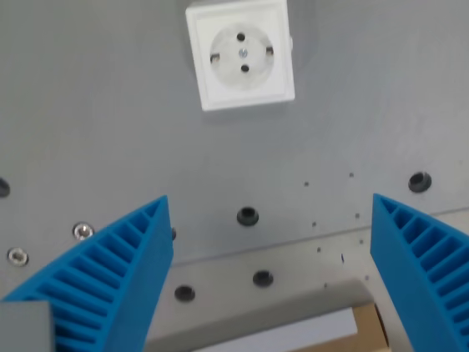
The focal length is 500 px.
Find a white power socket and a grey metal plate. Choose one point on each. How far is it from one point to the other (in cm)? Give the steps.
White power socket: at (242, 45), depth ~ 32.6 cm
Grey metal plate: at (411, 87), depth ~ 37.1 cm
Offset in the image plane ~ 12.2 cm
Depth offset = 37.1 - 32.6 = 4.5 cm
Total distance = sqrt(offset in the image plane**2 + depth offset**2) = sqrt(12.2**2 + 4.5**2) = 13.0 cm
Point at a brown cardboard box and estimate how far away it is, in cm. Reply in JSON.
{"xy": [364, 349], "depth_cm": 39.9}
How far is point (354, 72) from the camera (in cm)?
36.6
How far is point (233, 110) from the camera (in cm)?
37.6
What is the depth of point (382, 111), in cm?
37.9
